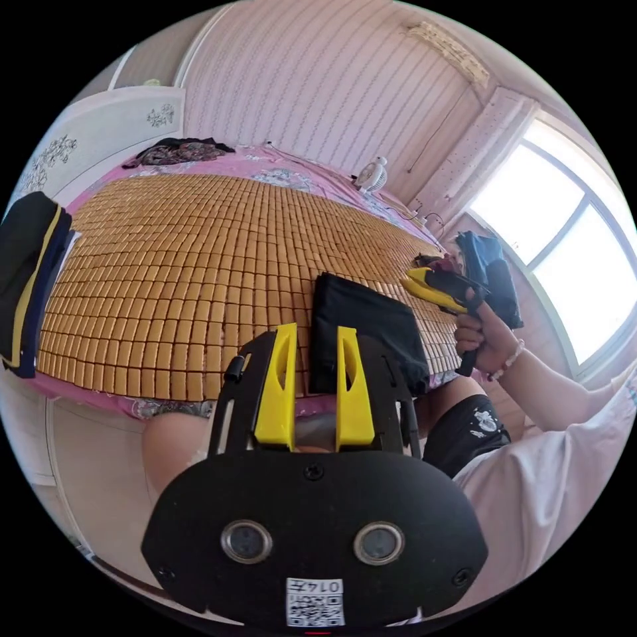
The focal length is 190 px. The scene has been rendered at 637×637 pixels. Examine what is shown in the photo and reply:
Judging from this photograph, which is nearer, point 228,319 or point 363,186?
point 228,319

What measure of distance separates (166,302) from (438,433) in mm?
687

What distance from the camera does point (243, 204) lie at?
519 millimetres

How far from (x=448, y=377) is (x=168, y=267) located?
2.662ft

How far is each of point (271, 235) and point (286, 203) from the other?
0.892ft

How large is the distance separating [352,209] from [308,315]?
2.620 ft

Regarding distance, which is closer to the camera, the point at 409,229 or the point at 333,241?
the point at 333,241

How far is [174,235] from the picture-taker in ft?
1.12

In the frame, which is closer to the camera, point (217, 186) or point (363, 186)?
point (217, 186)

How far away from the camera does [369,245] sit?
697mm

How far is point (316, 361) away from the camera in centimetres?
30.9

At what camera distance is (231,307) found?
0.32 m

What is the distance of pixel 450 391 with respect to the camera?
1.614 ft

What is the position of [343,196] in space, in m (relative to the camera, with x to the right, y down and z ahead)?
(0.137, -0.777, 0.962)

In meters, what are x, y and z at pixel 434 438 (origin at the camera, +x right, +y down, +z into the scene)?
(0.303, 0.300, 0.384)

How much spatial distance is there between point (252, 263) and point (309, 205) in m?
0.49

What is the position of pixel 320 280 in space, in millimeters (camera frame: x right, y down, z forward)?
(1, -106, 430)

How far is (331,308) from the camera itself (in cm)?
38.5

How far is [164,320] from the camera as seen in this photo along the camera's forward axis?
250 millimetres

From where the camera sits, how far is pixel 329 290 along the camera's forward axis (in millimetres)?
411

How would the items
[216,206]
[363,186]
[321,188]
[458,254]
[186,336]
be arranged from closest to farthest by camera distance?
[186,336]
[216,206]
[458,254]
[321,188]
[363,186]

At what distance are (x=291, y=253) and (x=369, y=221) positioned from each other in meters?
0.62

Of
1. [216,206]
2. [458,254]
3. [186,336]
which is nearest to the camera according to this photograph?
[186,336]
